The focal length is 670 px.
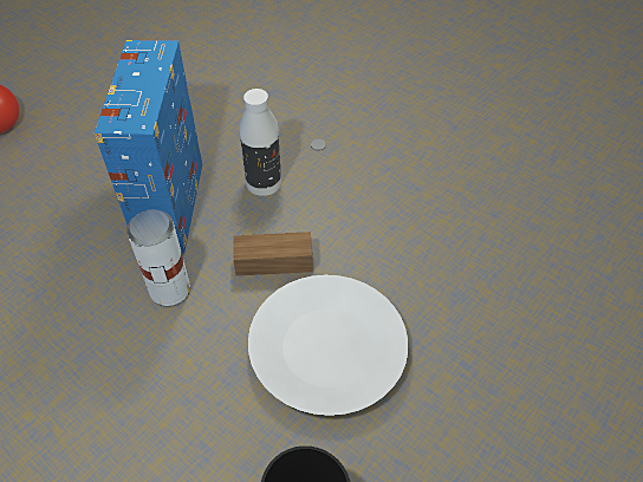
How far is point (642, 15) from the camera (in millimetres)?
1204

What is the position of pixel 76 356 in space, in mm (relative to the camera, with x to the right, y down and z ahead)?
(-298, 140, 793)

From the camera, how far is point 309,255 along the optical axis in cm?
84.4

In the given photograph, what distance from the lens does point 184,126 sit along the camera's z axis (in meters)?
0.867

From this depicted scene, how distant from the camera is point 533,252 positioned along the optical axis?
0.895 m

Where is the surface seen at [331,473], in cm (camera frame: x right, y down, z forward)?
(1.0, 22.9, 65.7)

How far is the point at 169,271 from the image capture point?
0.781 meters

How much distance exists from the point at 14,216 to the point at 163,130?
317 mm

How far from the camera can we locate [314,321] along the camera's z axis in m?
0.822

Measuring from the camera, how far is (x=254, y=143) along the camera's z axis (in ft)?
2.865

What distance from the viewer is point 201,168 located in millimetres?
981

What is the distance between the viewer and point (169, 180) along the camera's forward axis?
0.796 m

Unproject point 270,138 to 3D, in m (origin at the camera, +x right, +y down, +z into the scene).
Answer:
(-0.067, -0.132, 0.874)

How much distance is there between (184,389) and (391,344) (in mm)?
248
